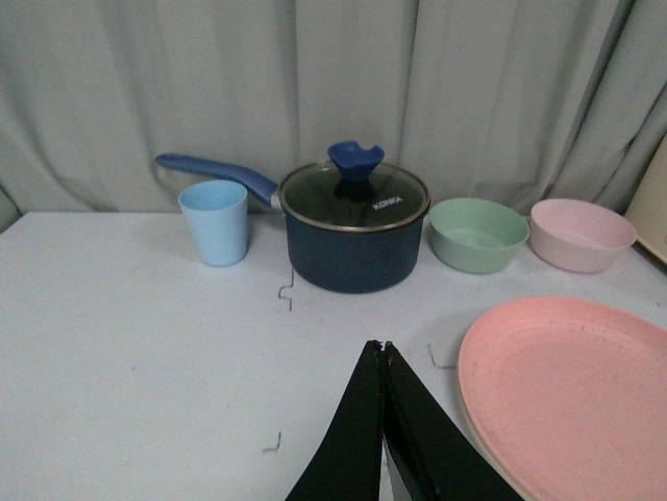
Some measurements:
Q1. Which is the more faraway one, pixel (x=550, y=326) or pixel (x=379, y=382)?
A1. pixel (x=550, y=326)

